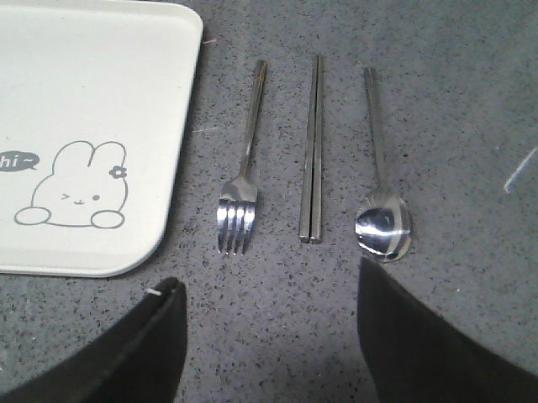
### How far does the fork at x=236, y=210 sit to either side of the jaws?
left by 2.4 centimeters

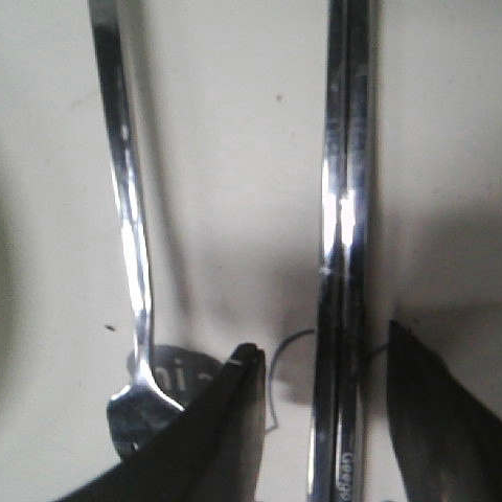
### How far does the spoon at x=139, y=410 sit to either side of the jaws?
left by 4.9 centimeters

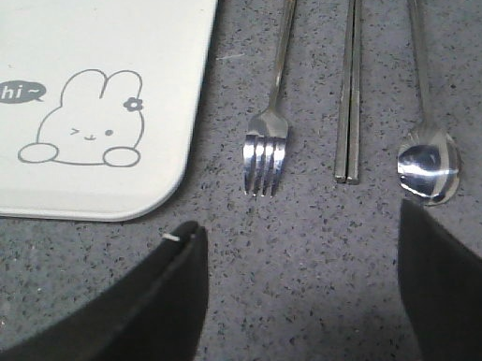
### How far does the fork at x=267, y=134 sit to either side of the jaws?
left by 2.2 centimeters

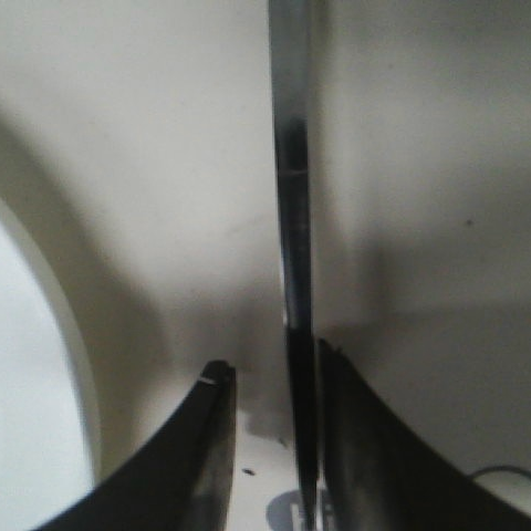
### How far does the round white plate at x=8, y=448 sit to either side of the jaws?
left by 7.2 centimeters

